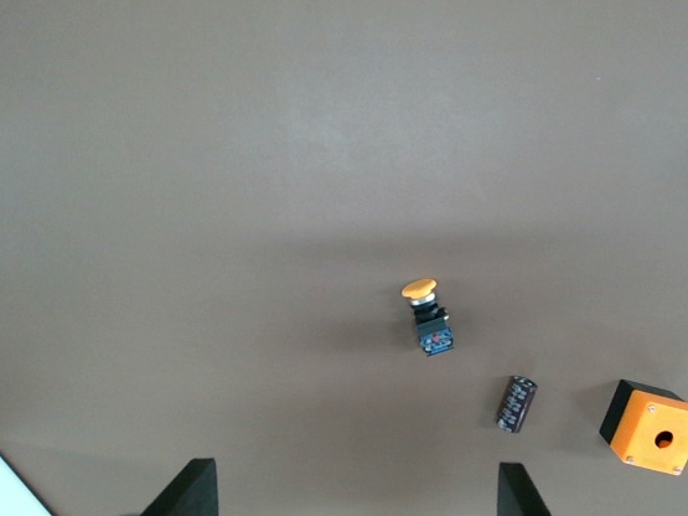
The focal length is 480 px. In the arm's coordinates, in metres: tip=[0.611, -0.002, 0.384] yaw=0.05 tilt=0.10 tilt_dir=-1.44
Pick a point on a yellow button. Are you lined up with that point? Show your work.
Yellow button: at (419, 288)
Where the gripper would land: (377, 279)
Offset right in the image ~ 0.046 m
Offset up in the image ~ -0.006 m
Image right, in the arm's axes = (cos(yaw), sin(yaw)) = (cos(0.05), sin(0.05)) = (0.999, 0.050)
Image up, in the arm's axes = (-sin(yaw), cos(yaw)) = (-0.050, 0.999)
Move = offset right * image right + offset up * image up = 0.046 * (0.999, 0.050) + (-0.006) * (-0.050, 0.999) = (0.046, -0.004) m
Target = tip + move = (0.611, -0.002) + (0.046, -0.004) = (0.657, -0.006) m
Length of the move = sqrt(0.046**2 + (-0.004)**2) = 0.046 m
Lined up (within 0.02 m)? 0.046 >= 0.02, so no
